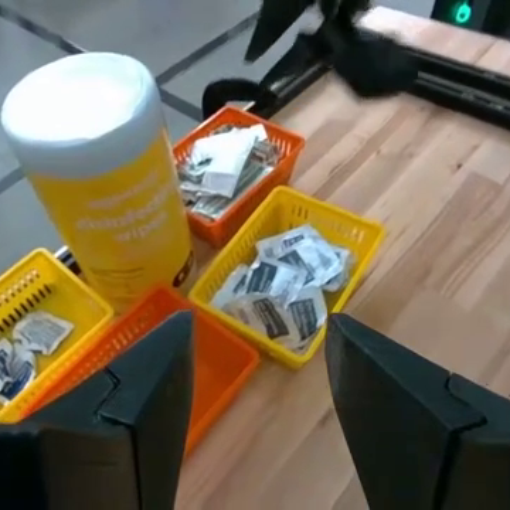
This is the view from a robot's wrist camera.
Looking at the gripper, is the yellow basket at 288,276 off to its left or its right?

right

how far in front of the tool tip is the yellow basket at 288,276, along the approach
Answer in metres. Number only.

0.272

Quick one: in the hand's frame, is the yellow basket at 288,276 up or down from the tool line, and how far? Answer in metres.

down 0.095

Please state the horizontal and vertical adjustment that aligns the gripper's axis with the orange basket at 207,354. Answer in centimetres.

left 1.9, down 16.2

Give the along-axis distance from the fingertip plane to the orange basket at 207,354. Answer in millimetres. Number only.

255

